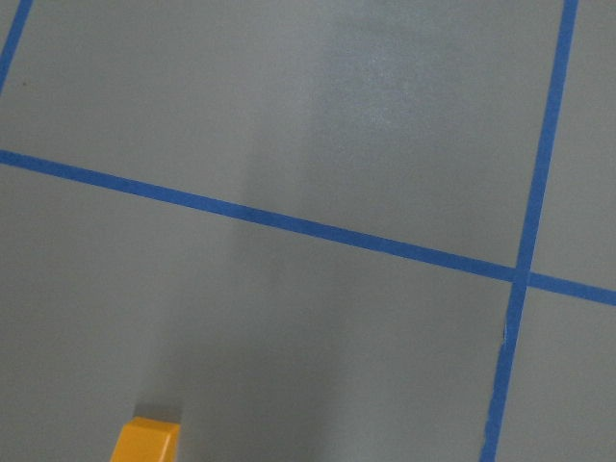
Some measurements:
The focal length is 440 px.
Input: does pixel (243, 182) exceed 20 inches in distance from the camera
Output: No.
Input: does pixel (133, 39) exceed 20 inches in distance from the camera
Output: No.
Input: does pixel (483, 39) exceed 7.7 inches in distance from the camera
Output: Yes.
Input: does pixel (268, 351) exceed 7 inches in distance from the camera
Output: Yes.
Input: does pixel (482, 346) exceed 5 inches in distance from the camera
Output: Yes.
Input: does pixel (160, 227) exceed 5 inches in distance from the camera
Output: Yes.
